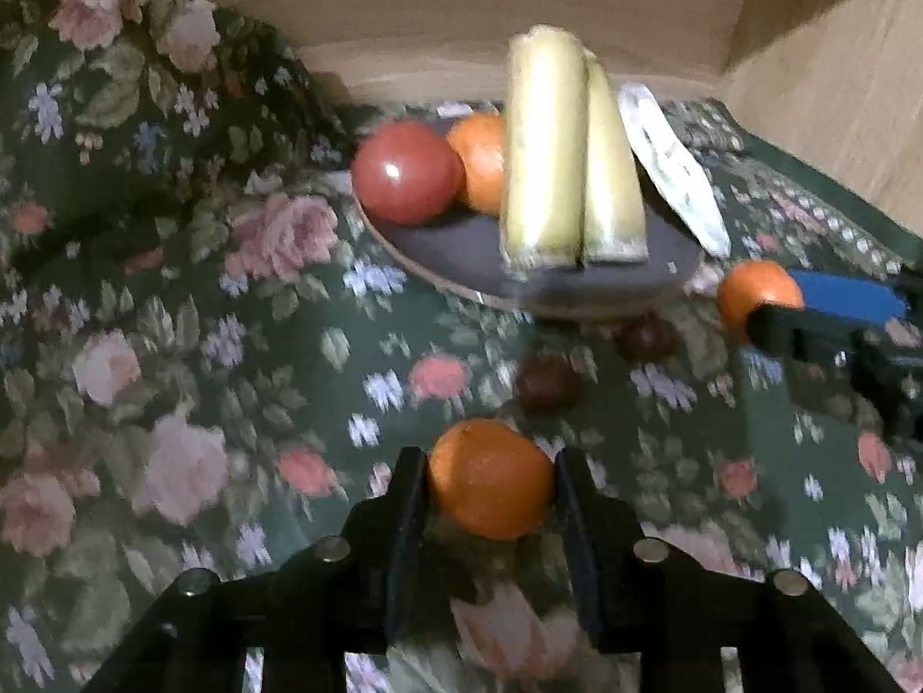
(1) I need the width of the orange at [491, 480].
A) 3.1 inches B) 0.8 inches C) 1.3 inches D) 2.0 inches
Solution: C
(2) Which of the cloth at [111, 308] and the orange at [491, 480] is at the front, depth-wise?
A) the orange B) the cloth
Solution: A
